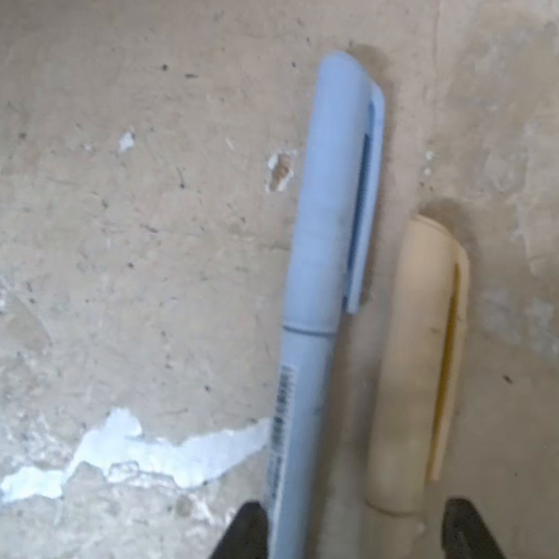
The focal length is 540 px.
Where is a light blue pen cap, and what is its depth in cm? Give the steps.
Position in the image: (345, 144)
Endpoints: (317, 333), (357, 61)
Size in pixels = sqrt((357 - 317)^2 + (333 - 61)^2) = 275 px
True size ≈ 5.6 cm
Distance from the camera = focal length * true size / size in pixels = 540 * 5.6 / 275 = 11.0 cm
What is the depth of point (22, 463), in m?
0.125
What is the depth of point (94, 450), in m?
0.125
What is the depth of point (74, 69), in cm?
13.1
